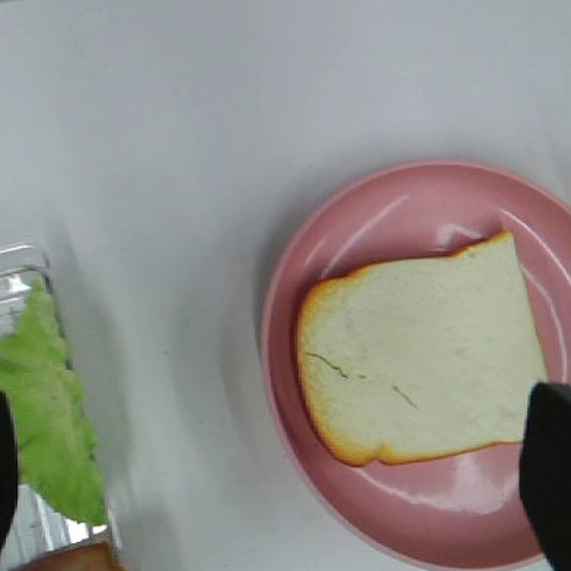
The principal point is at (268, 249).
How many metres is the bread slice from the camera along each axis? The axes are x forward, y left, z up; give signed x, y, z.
0.372, -0.079, -0.060

